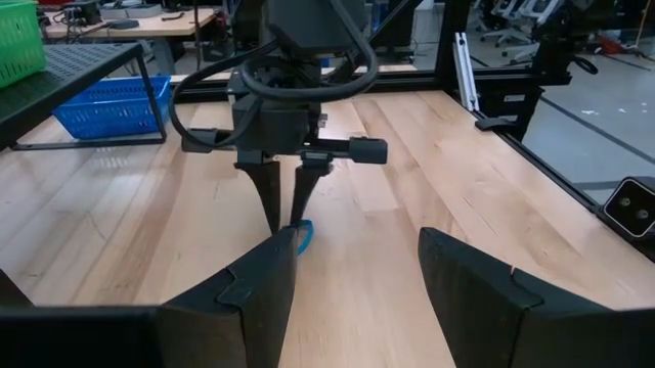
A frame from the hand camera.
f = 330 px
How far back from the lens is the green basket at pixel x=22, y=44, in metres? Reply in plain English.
The green basket lies at roughly 0.287 metres from the camera.

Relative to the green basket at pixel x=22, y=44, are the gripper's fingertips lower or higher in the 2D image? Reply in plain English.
The gripper's fingertips are lower in the 2D image.

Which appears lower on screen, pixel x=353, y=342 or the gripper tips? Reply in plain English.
In the picture, pixel x=353, y=342 appears lower than the gripper tips.

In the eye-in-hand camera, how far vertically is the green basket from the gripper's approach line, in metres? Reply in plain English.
In tool coordinates, the vertical delta from the gripper's pointing axis to the green basket is 0.075 metres up.

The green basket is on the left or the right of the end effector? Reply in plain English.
For alignment with the green basket, the direction of travel is left.

